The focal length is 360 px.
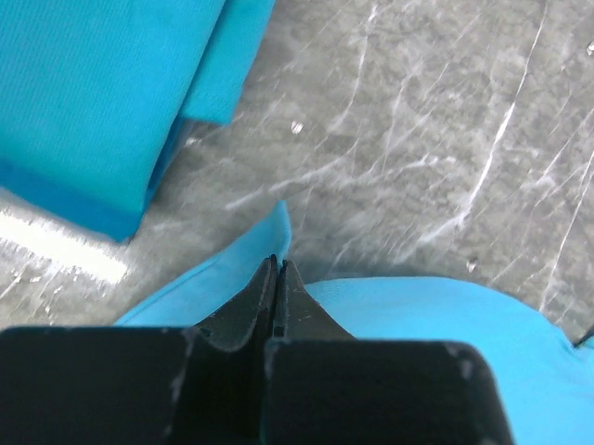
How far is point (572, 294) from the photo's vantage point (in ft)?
1.06

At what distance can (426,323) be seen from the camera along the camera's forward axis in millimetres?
277

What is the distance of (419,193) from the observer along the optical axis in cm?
26.0

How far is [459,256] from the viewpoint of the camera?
28.0cm

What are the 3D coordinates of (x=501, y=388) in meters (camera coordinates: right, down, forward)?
(0.182, 0.145, 0.318)

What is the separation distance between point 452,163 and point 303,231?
0.12m

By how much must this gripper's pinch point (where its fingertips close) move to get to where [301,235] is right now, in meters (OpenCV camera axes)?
(0.010, -0.010, 0.091)

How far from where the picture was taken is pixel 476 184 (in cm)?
27.4

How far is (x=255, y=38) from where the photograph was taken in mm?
143

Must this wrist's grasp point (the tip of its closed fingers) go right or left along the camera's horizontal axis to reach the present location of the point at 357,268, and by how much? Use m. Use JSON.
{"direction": "right", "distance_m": 0.050}

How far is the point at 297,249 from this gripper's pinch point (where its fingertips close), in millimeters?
92

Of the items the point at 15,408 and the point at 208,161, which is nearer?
the point at 15,408

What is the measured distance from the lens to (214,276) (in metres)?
0.22

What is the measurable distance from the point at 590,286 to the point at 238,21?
1.229ft

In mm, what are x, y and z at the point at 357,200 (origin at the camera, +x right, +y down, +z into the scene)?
(42, -16, 247)

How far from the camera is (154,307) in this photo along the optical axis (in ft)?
0.71

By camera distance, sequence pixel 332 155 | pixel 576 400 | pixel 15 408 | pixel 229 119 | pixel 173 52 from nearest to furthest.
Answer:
pixel 15 408 < pixel 173 52 < pixel 229 119 < pixel 332 155 < pixel 576 400

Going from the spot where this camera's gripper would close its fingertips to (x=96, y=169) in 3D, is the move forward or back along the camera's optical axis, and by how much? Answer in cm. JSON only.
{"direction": "back", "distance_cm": 2.1}

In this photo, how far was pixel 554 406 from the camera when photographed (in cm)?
34.0

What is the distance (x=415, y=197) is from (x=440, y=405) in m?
0.24

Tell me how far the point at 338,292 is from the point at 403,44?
172 mm

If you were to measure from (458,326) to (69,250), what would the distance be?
27.9 cm

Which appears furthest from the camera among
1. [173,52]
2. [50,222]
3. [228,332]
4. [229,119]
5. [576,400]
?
[576,400]

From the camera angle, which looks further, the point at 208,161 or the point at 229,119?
the point at 208,161

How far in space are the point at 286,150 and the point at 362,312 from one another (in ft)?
0.41

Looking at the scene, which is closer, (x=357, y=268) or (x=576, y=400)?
(x=357, y=268)

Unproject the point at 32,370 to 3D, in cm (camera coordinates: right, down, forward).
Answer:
(-2.3, 1.3, 3.2)
